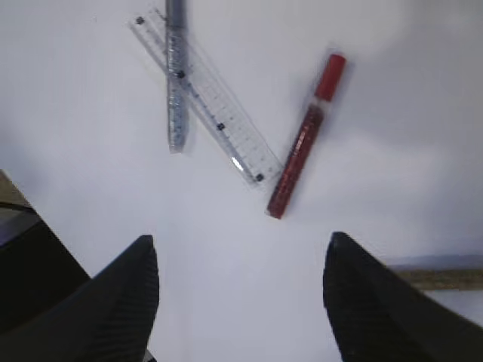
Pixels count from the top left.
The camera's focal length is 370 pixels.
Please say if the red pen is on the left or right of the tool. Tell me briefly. The red pen? right.
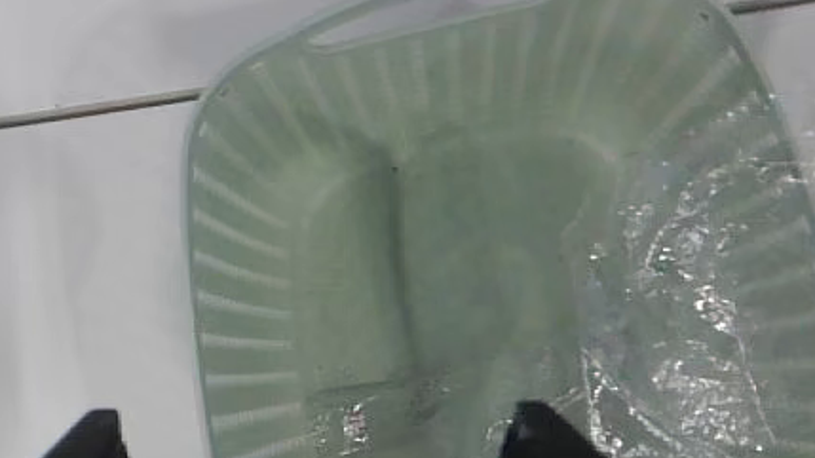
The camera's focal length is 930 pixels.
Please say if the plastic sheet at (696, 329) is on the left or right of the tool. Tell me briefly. The plastic sheet? right.
